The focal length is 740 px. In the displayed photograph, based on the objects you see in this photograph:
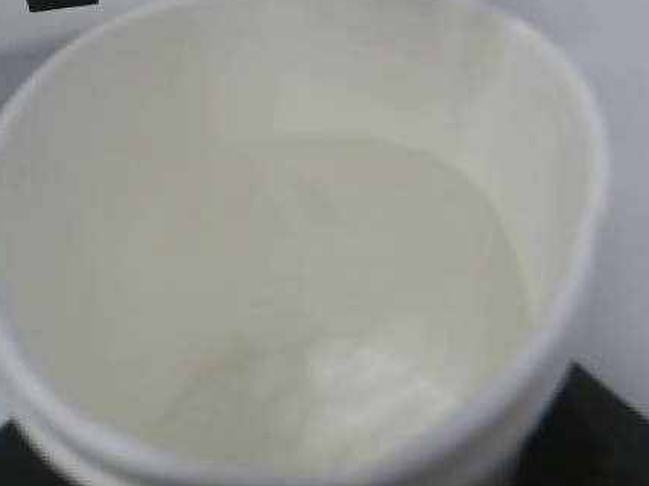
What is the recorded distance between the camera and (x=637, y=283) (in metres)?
0.194

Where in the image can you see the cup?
[294,295]

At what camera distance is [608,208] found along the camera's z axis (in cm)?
20.9

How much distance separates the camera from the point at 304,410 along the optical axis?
15.0 cm

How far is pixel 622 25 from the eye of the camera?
0.276 m

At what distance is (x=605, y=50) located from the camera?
26.6 centimetres

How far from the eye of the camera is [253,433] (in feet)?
0.486

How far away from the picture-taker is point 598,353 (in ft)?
0.591
